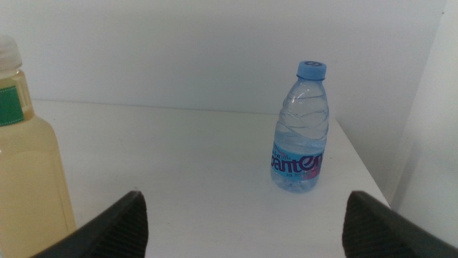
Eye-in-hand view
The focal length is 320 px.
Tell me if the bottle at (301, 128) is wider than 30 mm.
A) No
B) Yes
B)
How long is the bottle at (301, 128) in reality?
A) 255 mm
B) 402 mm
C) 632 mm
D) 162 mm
D)
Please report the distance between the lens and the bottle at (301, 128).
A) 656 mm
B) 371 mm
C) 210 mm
B)
